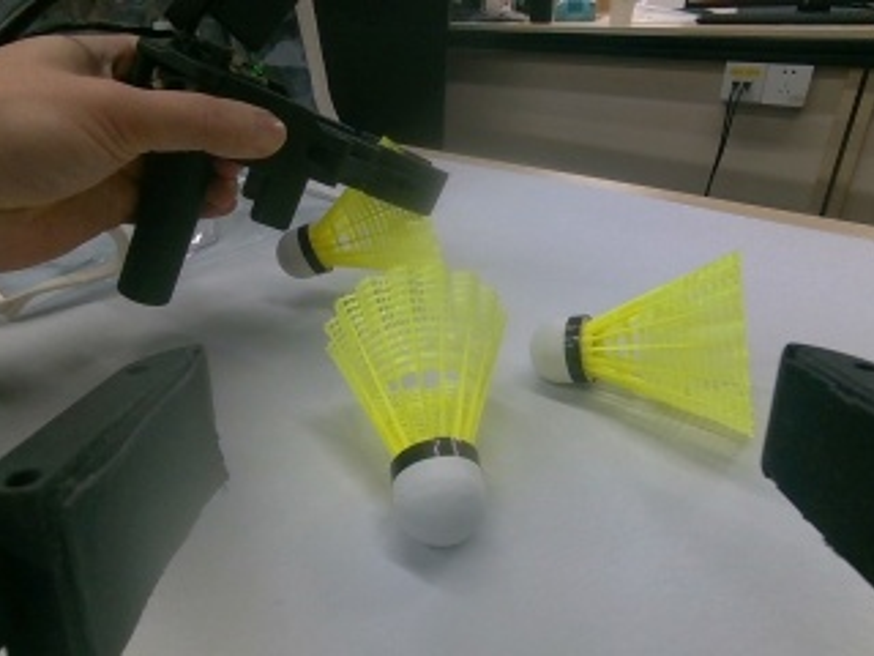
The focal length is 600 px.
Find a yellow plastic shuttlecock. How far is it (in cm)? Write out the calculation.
Location: (413, 329)
Edge pixels: (393, 516), (421, 269)
Size in pixels = √((421 − 393)² + (516 − 269)²) = 249 px
Physical size ≈ 7.7 cm
Depth = focal length × physical size ÷ size in pixels = 600 × 7.7 ÷ 249 = 18.6 cm
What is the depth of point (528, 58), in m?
1.504
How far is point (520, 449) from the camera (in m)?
0.207
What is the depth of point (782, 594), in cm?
15.4
